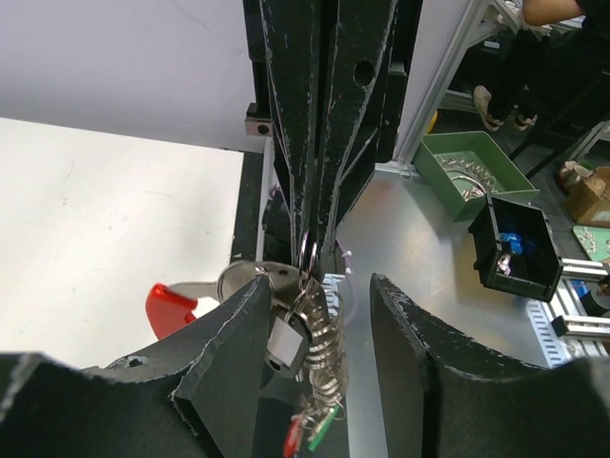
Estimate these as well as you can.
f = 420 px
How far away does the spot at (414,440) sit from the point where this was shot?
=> 75 mm
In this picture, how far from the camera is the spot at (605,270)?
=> 760 mm
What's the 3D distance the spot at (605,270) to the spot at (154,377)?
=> 923 mm
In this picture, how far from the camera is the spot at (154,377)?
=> 63 mm
